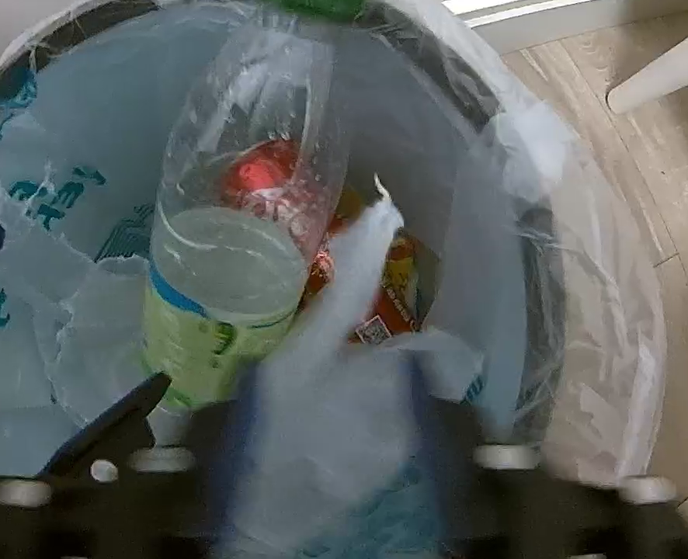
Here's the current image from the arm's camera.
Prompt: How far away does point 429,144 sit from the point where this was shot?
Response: I'd estimate 16.1 centimeters.

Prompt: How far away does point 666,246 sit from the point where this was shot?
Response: I'd estimate 43.9 centimeters.

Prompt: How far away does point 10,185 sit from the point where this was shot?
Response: I'd estimate 16.7 centimeters.

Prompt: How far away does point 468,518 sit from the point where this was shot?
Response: I'd estimate 6.7 centimeters.

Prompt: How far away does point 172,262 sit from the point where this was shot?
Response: I'd estimate 14.0 centimeters.

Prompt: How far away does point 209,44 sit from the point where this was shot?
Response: I'd estimate 16.6 centimeters.

